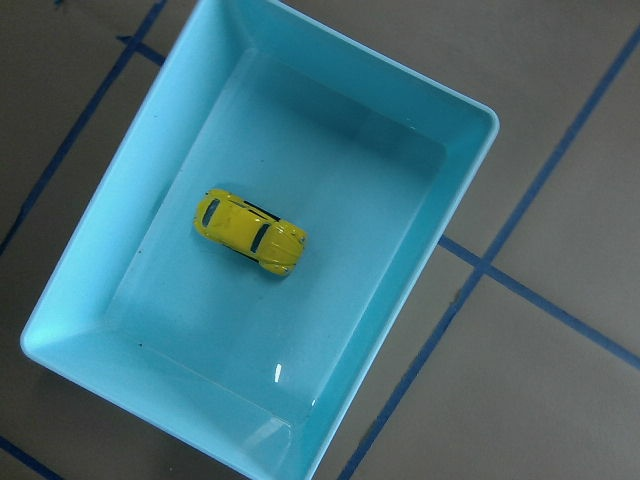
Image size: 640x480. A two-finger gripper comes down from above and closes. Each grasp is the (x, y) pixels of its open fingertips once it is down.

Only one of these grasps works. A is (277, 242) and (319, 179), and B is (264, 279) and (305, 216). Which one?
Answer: B

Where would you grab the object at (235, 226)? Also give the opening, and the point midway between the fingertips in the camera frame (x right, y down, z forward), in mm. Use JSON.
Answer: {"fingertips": [[236, 262], [269, 199]], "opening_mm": 67, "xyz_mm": [-64, -7, 434]}

